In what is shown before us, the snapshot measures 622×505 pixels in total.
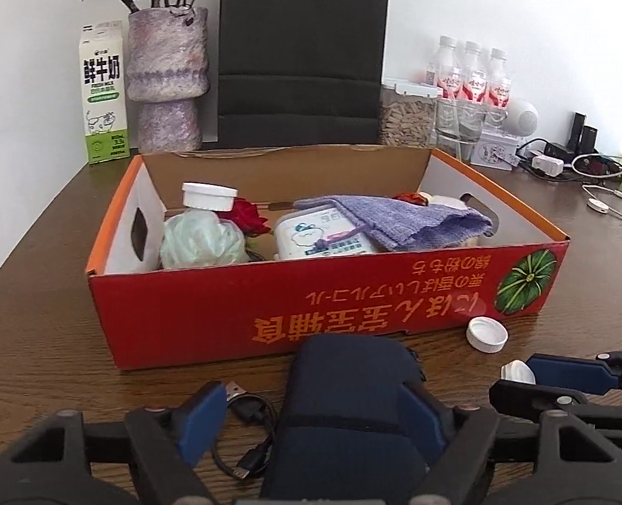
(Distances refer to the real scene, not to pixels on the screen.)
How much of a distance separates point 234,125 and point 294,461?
0.542m

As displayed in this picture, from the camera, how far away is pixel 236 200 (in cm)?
32.0

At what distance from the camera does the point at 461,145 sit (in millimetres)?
637

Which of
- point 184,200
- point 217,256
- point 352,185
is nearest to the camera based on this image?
point 217,256

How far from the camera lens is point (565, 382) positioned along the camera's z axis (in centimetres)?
18.1

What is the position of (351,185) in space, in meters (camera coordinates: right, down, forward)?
(0.046, -0.076, 0.451)

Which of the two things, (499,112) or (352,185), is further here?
(499,112)

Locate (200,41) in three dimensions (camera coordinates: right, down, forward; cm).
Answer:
(-16.7, -32.5, 54.4)

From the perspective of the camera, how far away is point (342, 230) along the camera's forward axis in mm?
267

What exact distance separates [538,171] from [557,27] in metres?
0.375

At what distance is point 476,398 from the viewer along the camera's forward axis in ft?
0.730

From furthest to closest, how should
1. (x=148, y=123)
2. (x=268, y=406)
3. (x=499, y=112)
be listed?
(x=499, y=112) > (x=148, y=123) > (x=268, y=406)

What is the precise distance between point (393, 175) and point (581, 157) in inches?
25.38

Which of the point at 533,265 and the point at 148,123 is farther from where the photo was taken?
the point at 148,123

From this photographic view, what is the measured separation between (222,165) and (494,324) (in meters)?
0.296

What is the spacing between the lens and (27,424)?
0.585ft

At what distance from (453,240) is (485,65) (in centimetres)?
63.2

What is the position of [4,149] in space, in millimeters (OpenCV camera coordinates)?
(-609, -221, 621)

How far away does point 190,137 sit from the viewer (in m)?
0.619

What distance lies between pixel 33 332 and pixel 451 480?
298 millimetres

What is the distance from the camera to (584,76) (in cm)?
75.6

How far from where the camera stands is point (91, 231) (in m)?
0.387

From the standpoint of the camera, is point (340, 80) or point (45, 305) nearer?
point (45, 305)
